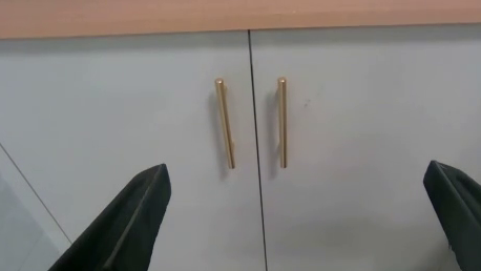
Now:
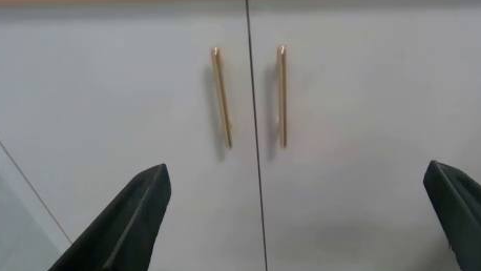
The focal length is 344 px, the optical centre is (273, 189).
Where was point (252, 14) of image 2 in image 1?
[254, 47]
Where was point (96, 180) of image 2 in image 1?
[104, 196]
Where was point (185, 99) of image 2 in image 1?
[190, 123]
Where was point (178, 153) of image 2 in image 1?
[182, 172]
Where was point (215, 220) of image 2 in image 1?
[218, 232]
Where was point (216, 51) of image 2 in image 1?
[220, 83]
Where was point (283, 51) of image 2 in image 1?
[283, 82]
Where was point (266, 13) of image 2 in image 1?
[269, 46]
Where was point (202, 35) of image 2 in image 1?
[206, 65]
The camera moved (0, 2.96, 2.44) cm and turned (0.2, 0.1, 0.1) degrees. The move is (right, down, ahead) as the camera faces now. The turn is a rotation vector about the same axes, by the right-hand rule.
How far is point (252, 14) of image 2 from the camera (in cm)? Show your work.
Match in image 1: (254, 47)
Lens distortion: small
Corrected for the turn = (254, 47) rotated by (-0.2, -0.1, -0.1) degrees = (253, 48)
Parallax in y = 48 - 14 = 34 px
Pixels from centre = 48 - 189 = -141 px
Depth = (focal length × move down - pixels from centre × move ahead) / parallax = (344 × 2.96 - (-141) × 2.44) / 34 = (1018.24 - (-344.04)) / 34 = 1362.28 / 34 = 40.1 cm
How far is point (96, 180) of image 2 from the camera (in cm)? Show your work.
Match in image 1: (104, 196)
Lens distortion: small
Corrected for the turn = (104, 196) rotated by (-0.2, -0.1, -0.1) degrees = (103, 198)
Parallax in y = 198 - 180 = 18 px
Pixels from centre = 198 - 189 = 9 px
Depth = (focal length × move down - pixels from centre × move ahead) / parallax = (344 × 2.96 - 9 × 2.44) / 18 = (1018.24 - 21.96) / 18 = 996.28 / 18 = 55.3 cm
